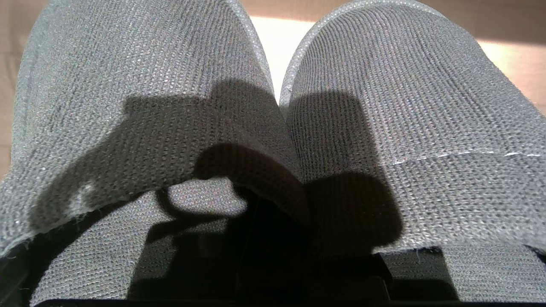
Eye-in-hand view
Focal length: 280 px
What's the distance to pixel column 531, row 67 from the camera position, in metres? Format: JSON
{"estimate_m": 0.550}
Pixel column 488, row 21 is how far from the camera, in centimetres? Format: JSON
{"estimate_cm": 54.7}
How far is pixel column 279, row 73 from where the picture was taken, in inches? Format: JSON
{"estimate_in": 21.7}
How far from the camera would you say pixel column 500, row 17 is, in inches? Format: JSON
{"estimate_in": 21.5}
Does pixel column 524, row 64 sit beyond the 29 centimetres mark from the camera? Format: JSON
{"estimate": true}
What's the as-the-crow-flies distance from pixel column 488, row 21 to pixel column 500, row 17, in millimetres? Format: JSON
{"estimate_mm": 24}
